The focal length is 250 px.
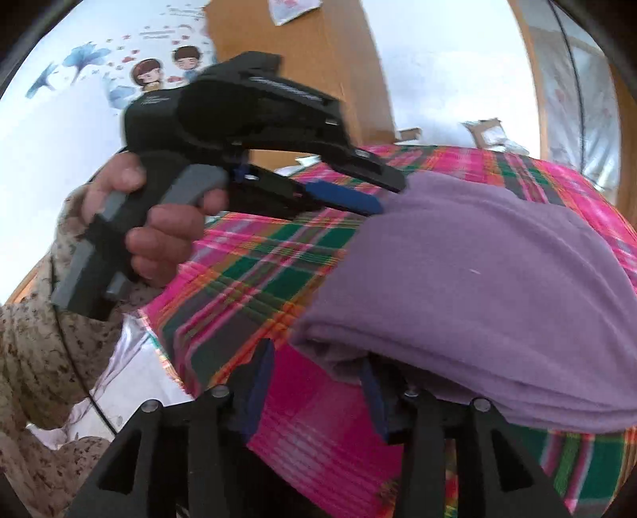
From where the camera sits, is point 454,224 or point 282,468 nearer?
point 282,468

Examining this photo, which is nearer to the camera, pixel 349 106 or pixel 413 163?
pixel 413 163

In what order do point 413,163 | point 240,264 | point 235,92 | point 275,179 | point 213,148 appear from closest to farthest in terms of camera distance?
1. point 235,92
2. point 213,148
3. point 275,179
4. point 240,264
5. point 413,163

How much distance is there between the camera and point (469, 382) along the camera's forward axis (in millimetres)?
73

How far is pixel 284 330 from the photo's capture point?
0.173 metres

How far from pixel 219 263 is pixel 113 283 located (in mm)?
198

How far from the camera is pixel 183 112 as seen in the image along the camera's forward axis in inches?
3.58

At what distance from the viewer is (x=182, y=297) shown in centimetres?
24.7

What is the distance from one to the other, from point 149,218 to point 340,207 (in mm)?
132

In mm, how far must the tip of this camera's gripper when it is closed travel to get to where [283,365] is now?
34

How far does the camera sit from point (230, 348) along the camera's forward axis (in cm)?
17.0

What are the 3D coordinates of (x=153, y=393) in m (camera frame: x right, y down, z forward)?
(-0.461, 0.321, 0.526)

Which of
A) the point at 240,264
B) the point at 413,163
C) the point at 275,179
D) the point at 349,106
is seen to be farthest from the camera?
the point at 349,106

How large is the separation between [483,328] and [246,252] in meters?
0.263

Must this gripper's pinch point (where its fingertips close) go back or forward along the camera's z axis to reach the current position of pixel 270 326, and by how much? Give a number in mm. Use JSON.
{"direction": "forward", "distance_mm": 50}

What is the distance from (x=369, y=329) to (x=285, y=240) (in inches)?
8.39

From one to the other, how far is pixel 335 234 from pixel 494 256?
18.1 cm

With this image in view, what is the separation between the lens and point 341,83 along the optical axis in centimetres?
83.4

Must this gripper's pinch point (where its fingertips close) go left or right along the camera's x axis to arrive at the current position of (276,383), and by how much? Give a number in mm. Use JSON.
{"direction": "left", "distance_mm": 25}

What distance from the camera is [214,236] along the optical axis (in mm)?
366

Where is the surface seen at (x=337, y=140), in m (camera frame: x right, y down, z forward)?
(0.012, -0.079, 0.123)

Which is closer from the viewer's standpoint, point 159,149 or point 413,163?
point 159,149

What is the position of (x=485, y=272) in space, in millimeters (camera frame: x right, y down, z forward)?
(83, -4, 100)

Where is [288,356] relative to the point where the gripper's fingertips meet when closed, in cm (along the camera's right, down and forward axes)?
(-1.9, 1.3, 2.4)

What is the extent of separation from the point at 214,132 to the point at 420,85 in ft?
5.188

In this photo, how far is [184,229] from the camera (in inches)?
4.44

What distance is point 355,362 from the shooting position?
0.123 m
